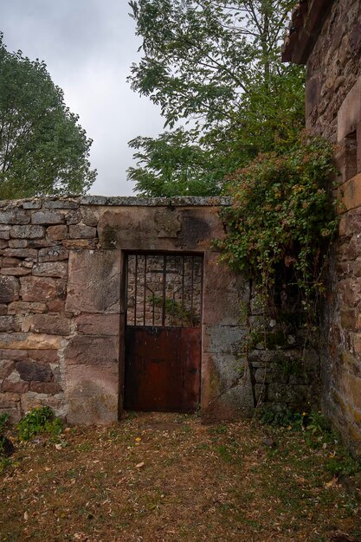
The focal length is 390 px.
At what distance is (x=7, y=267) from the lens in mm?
3973

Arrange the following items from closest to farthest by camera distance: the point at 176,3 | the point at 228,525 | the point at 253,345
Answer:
the point at 228,525 → the point at 253,345 → the point at 176,3

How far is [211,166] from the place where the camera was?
27.0 ft

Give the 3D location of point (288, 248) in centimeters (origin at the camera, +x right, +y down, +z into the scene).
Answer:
(94, -19, 342)

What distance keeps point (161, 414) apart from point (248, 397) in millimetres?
996

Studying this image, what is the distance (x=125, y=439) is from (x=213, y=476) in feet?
3.26

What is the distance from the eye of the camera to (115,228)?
3.92 m

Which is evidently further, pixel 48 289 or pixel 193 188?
pixel 193 188

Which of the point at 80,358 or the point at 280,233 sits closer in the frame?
the point at 280,233

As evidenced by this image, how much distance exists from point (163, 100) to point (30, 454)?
8289mm

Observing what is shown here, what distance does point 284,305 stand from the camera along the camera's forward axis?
12.6 feet

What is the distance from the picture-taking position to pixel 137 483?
2.93m

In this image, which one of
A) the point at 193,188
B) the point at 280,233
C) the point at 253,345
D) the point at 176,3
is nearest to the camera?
the point at 280,233

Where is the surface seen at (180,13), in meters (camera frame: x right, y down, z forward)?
(0.00, -6.29, 9.61)

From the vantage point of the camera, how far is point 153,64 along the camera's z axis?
9555 mm

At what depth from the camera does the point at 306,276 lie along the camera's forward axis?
10.9ft

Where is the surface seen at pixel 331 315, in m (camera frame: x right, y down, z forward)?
(1.31, 0.39, 3.40)

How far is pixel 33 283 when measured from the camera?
3.96 metres

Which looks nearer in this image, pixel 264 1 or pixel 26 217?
pixel 26 217

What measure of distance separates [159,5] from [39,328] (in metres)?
9.16

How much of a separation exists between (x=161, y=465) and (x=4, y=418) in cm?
175

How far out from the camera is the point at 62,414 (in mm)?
3951

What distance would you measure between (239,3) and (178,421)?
29.5ft
